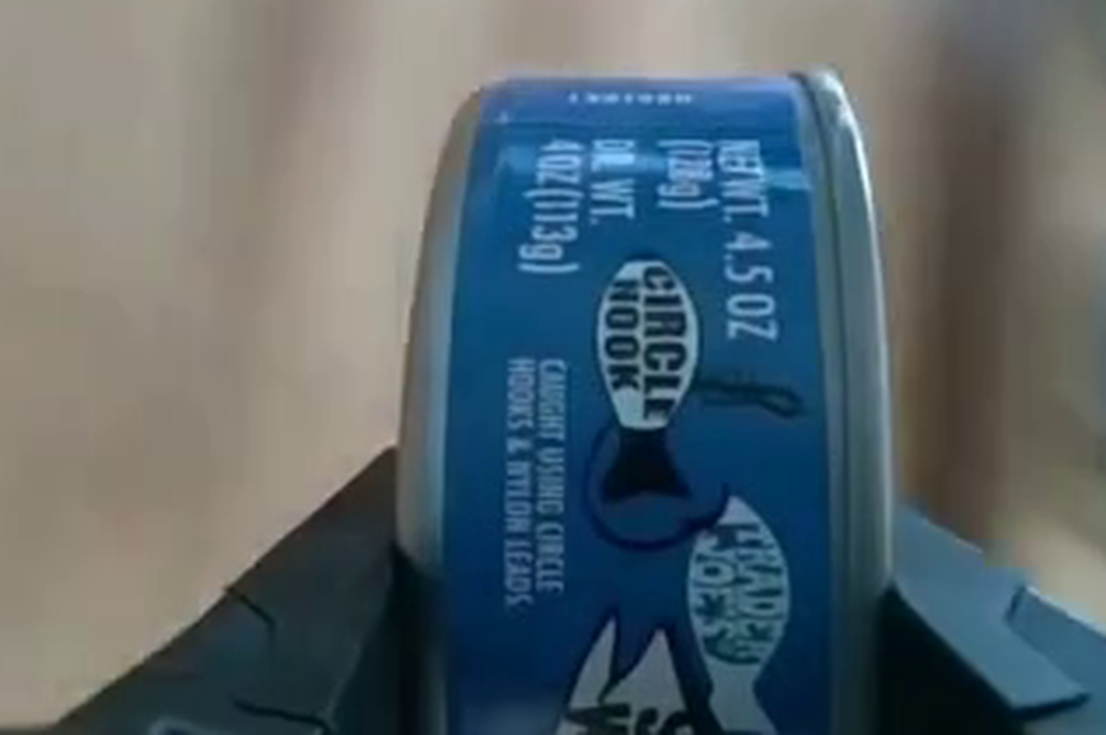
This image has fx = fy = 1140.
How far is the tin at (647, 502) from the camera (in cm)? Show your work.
Real size ≈ 3.4 cm
Edge pixels: (400, 502), (887, 502)
Size in pixels = 887 - 400 = 487 px
Depth = focal length · real size / size in pixels = 1140 · 3.4 / 487 = 8.0 cm
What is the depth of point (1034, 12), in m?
0.357
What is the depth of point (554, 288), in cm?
8.3
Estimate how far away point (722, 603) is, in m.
0.076
